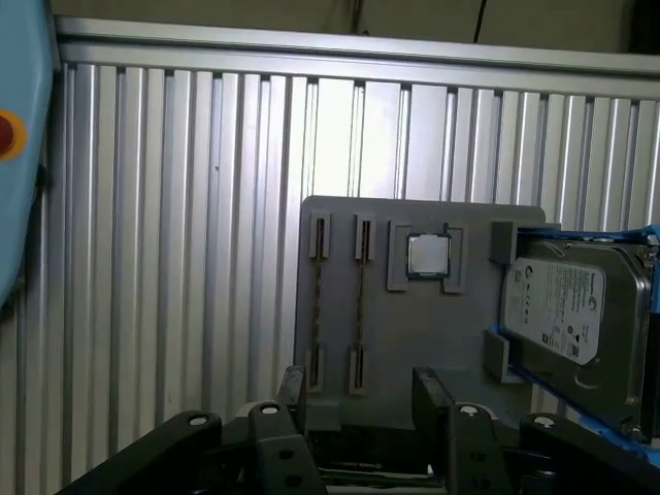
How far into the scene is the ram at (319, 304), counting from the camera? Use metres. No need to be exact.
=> 0.34 metres
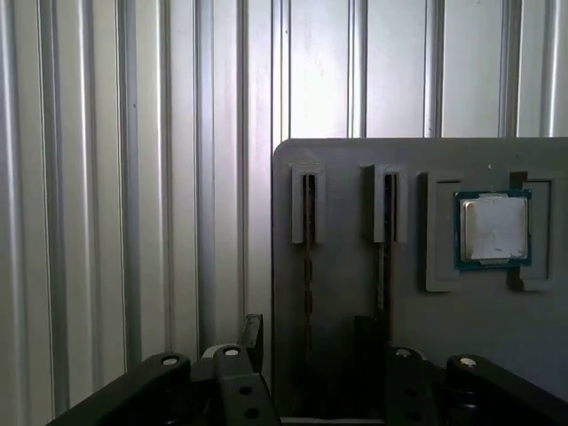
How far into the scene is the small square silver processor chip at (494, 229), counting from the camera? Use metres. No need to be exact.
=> 0.16 metres
